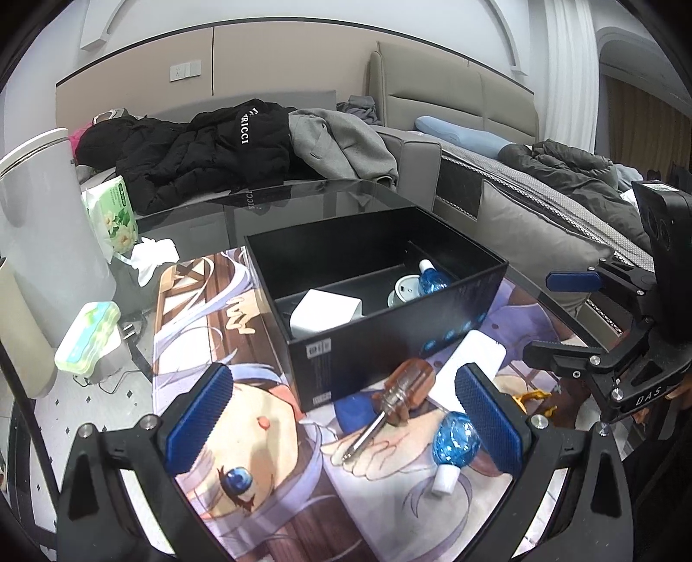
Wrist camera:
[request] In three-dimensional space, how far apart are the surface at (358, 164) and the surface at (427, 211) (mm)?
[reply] Best guess: 688 millimetres.
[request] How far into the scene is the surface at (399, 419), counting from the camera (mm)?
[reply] Roughly 144 millimetres.
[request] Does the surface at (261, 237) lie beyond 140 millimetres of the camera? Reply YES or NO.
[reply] YES
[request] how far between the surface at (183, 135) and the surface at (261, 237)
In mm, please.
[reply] ~1007 millimetres
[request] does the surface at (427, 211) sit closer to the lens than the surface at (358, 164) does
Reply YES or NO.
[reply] YES
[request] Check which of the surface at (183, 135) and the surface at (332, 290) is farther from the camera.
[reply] That would be the surface at (183, 135).
